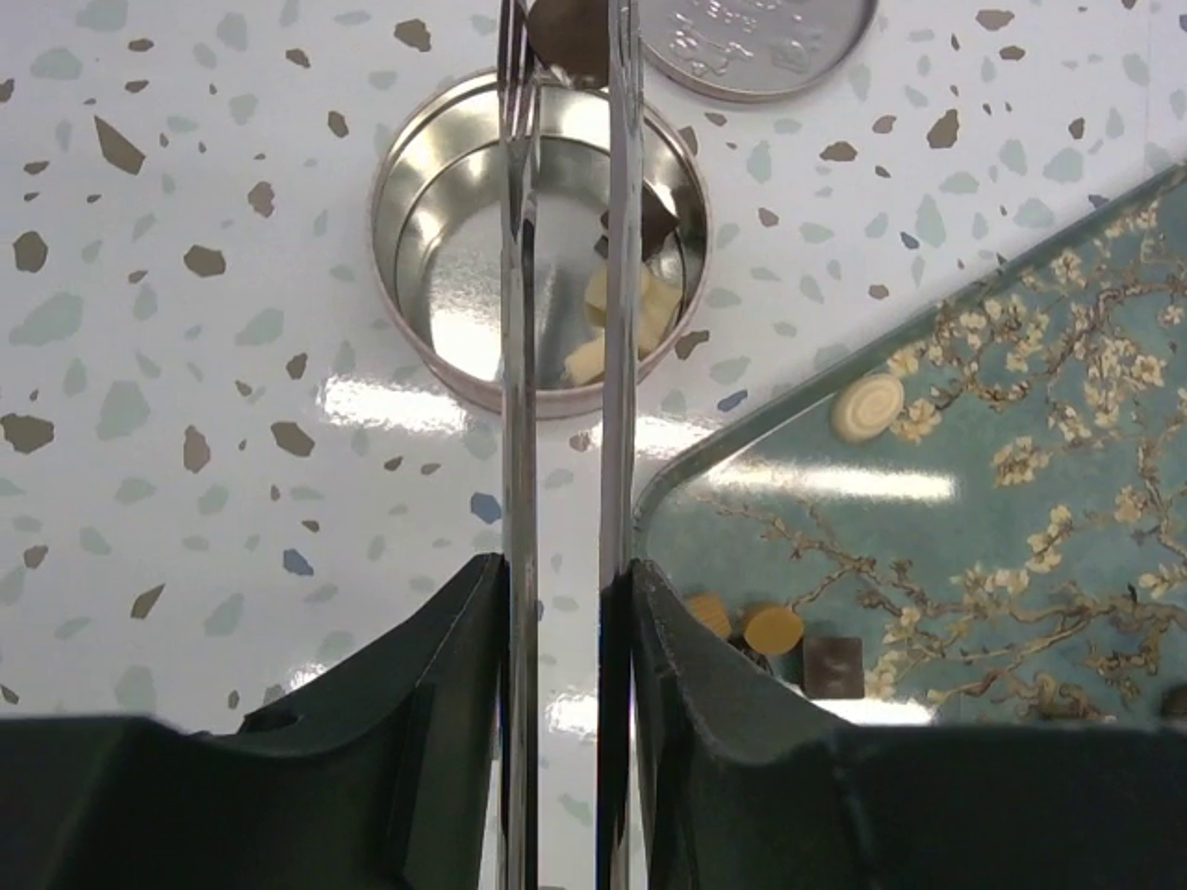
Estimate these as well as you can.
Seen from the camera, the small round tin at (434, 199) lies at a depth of 333 millimetres.
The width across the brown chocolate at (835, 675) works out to 26 millimetres.
